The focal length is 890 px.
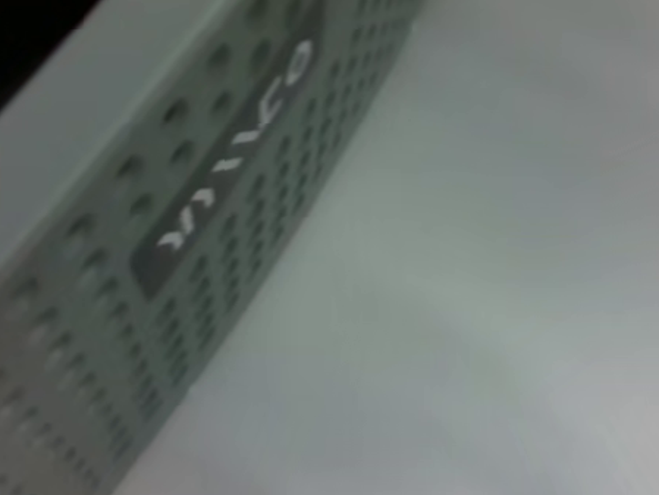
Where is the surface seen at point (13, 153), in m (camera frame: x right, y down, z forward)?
(-0.029, -0.009, 0.083)

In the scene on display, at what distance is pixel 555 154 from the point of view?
0.270m

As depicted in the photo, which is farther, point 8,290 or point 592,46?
point 592,46

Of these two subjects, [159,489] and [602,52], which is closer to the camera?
[159,489]

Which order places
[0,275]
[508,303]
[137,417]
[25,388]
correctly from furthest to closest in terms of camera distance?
1. [508,303]
2. [137,417]
3. [25,388]
4. [0,275]

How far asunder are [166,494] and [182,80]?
0.450 feet

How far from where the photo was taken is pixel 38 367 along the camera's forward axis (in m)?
0.122

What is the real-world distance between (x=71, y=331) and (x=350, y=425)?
0.120m

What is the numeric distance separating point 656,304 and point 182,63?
0.199m

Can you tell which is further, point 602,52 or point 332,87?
point 602,52

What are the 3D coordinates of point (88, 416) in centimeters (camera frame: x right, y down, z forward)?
(-4.2, 3.0, 15.5)

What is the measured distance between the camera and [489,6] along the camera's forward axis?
289mm

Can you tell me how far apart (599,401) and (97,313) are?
0.516 ft

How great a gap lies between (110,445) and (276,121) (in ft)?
0.242

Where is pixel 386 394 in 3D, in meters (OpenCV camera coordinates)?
(0.015, 0.039, 0.236)

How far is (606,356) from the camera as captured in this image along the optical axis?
24.7 cm

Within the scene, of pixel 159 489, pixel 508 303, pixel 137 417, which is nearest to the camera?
pixel 137 417

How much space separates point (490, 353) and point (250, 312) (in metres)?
0.066

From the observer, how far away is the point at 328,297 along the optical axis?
9.67 inches

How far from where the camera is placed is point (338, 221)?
255 millimetres

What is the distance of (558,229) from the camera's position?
261 millimetres

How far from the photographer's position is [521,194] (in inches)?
10.39

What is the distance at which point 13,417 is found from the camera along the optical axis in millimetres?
124
